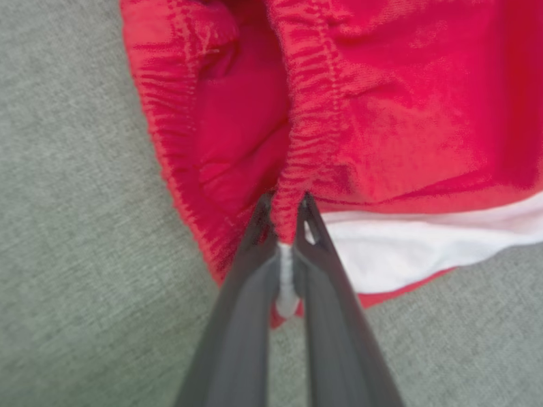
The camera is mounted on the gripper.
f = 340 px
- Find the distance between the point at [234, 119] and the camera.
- 10.8 cm
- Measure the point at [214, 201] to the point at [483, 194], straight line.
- 9.6 cm
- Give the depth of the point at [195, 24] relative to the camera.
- 9.7 cm
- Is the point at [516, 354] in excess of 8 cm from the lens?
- yes
